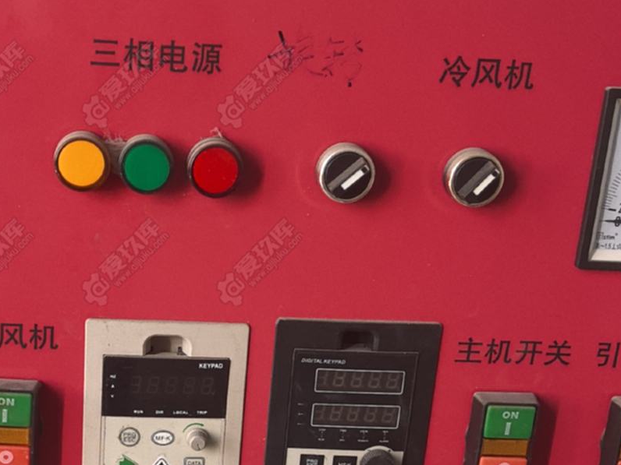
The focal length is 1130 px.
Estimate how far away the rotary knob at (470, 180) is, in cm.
60.3
